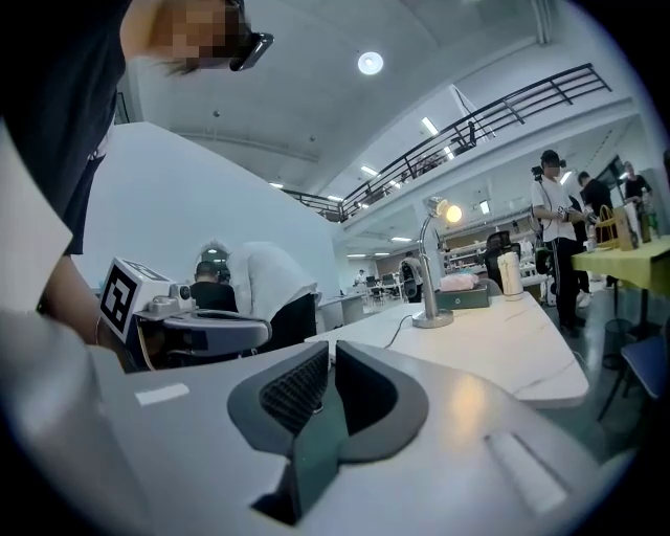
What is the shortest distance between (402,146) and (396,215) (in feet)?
11.535

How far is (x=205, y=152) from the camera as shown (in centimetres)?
158.2

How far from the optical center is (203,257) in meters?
1.498

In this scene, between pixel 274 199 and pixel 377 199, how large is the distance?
3.301m

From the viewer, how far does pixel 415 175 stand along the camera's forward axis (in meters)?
3.088

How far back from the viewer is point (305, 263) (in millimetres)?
2253

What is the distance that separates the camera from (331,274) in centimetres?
248.8

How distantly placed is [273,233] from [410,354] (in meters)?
2.079

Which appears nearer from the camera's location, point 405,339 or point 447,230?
point 405,339

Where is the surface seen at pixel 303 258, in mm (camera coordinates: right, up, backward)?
(-402, 111, -2251)

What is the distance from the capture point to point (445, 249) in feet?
9.054

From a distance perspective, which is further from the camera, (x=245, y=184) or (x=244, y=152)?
(x=244, y=152)

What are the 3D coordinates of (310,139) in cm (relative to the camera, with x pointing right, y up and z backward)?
(-72.0, 441.4, -467.2)

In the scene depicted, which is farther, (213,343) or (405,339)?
(405,339)

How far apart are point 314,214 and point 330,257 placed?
0.752 meters

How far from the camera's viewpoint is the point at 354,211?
518.3 centimetres

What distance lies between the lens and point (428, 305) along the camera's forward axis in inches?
19.58

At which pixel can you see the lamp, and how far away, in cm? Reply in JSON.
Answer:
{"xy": [426, 277], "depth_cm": 51.3}
